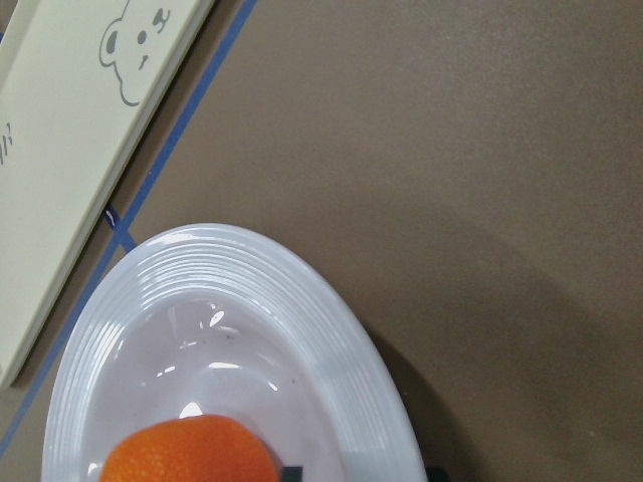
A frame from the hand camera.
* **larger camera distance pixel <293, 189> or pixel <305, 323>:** pixel <293, 189>
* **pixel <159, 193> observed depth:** 10.9 inches
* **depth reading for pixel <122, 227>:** 11.6 inches
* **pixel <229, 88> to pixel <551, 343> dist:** 7.8 inches
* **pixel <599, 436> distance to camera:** 5.3 inches
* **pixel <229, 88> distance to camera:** 9.9 inches
